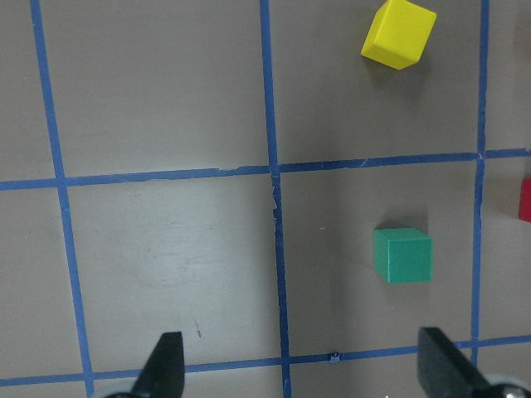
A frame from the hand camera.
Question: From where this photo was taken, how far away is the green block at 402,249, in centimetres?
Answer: 41.1 cm.

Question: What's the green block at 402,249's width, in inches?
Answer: 2.5 in, roughly.

